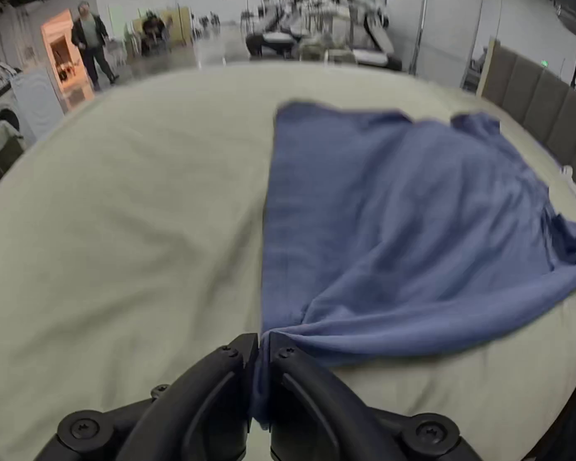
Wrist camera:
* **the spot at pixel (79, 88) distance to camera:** 314.5 centimeters
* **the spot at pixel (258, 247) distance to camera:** 20.7 centimeters
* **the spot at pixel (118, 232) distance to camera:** 21.2 centimeters
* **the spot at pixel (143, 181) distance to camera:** 26.8 centimeters
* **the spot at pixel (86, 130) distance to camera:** 41.1 centimeters
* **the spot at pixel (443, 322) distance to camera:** 13.8 centimeters
